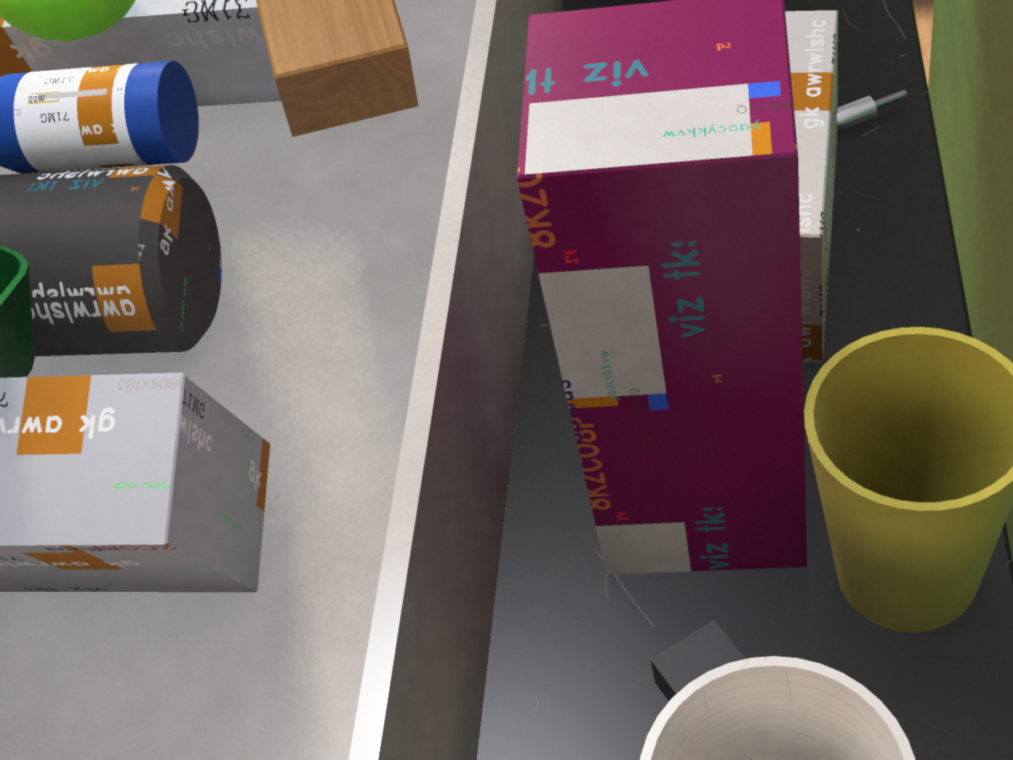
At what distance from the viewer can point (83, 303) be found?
24.92 inches

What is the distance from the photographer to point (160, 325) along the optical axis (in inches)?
25.10

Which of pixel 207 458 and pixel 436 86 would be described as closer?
pixel 207 458

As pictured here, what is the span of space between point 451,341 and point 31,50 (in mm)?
363

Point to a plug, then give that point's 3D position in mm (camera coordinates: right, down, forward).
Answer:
(864, 110), at (167, -126, 697)

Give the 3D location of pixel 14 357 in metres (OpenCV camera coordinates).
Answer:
(-0.187, -0.009, 0.570)

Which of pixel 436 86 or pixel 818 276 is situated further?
pixel 436 86

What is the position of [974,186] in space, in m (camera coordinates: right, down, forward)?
(0.472, -0.195, 1.507)

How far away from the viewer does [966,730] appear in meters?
0.517

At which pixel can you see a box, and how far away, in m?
[674, 274], 0.439 m

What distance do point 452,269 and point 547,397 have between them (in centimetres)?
12.5

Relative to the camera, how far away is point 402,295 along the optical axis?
0.683 metres

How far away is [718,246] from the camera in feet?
1.405

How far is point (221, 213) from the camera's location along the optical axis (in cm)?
73.7

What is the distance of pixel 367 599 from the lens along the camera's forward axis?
0.586m

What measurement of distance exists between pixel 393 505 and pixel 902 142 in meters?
0.348

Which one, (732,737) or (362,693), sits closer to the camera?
(362,693)

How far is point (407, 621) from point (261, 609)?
157 mm

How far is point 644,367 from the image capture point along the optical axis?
47.5 centimetres
